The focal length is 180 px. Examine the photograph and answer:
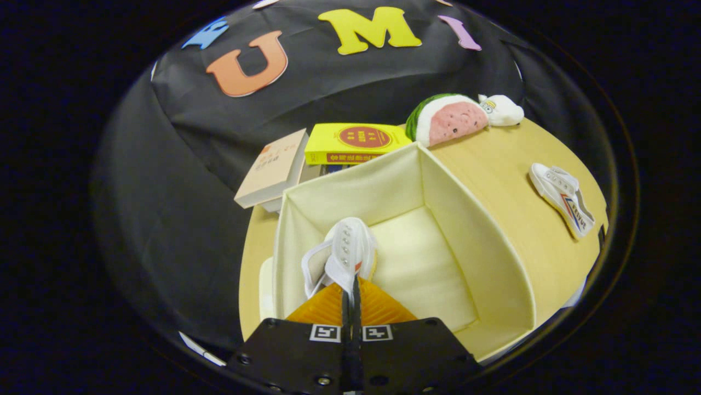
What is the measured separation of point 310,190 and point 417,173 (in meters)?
0.150

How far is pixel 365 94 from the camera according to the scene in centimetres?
55.7

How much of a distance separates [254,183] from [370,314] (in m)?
0.395

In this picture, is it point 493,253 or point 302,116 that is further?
point 302,116

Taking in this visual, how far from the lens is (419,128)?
0.397 metres

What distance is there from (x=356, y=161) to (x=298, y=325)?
1.240 ft

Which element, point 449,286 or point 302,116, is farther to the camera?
point 302,116

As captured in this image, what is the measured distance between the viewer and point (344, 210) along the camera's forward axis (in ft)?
0.864

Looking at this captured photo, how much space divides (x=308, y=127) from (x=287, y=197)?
0.533 metres

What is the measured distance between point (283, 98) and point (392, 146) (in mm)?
483

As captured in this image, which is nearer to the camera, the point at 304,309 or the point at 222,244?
the point at 304,309

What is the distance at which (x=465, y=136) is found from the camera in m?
0.442

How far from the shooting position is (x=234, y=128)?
0.546 meters

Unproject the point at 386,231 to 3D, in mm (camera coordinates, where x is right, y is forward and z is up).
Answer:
(52, 291, -59)

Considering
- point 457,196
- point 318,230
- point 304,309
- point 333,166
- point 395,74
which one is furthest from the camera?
point 395,74

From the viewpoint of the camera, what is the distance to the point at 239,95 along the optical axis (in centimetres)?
44.9

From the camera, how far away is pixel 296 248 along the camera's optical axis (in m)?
0.190

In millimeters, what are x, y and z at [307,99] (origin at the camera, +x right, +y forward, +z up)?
(-181, 541, 437)

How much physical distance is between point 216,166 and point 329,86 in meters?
0.664

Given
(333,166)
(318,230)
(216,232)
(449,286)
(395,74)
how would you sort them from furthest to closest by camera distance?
(216,232), (395,74), (333,166), (318,230), (449,286)

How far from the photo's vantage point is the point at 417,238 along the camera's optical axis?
0.869 ft

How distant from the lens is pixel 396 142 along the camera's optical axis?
0.411 meters

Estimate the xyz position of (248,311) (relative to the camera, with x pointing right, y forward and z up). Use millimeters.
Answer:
(-225, 241, -265)
